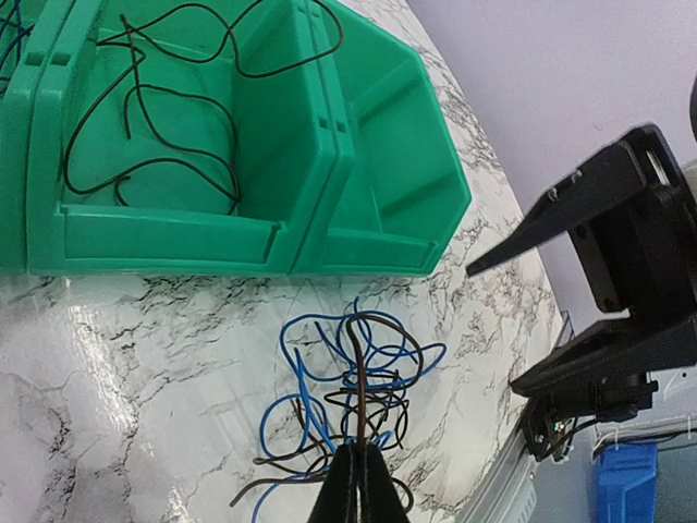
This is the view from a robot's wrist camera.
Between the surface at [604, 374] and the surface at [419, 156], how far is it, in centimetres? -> 19
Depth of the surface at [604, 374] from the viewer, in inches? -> 5
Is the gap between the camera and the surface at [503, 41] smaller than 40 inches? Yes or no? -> Yes
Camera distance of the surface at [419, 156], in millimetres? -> 257
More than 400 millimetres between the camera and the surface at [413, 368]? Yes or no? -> No
